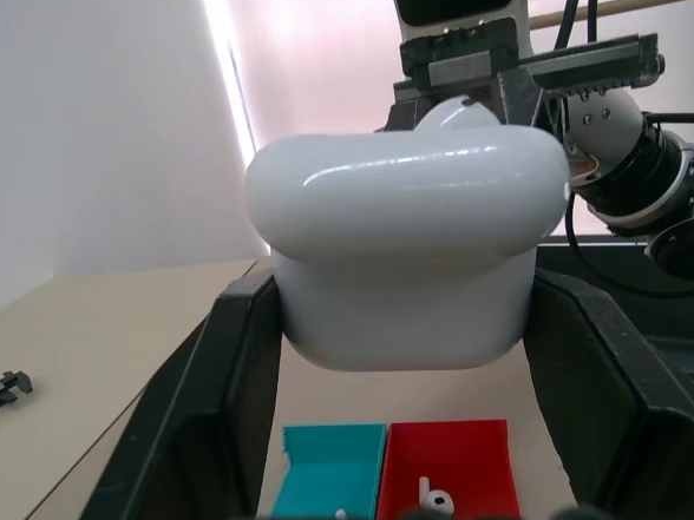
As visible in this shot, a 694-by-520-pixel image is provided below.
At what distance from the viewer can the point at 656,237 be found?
0.292 m

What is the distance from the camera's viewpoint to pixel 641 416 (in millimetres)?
59

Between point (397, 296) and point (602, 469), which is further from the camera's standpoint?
point (397, 296)

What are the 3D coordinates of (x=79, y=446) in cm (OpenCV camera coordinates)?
(-21.3, 14.9, 37.0)

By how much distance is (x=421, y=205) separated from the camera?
0.069 meters

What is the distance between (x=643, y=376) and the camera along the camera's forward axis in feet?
0.200

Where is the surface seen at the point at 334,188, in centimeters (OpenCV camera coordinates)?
(-0.2, -1.1, 7.0)

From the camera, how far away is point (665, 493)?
0.060 m

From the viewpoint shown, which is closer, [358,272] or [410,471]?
[358,272]

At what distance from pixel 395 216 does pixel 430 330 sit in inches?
1.21

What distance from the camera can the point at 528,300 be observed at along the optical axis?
89 mm

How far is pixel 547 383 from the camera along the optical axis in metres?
0.083

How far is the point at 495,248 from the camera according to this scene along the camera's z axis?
7.3cm

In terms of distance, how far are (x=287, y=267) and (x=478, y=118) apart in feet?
0.200

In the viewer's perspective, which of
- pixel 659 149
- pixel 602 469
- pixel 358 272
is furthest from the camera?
pixel 659 149

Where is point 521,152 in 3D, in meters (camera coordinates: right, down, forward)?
(0.026, -0.016, 0.069)

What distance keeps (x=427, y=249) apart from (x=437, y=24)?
0.119 m

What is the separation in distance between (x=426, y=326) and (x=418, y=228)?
2.7 centimetres

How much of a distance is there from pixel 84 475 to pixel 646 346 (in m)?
0.387

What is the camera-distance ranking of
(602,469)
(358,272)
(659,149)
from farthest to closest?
(659,149) > (358,272) > (602,469)

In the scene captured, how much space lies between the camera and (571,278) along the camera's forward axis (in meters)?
0.086

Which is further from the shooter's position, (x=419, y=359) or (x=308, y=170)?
(x=419, y=359)

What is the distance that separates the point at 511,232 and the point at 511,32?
3.97 inches
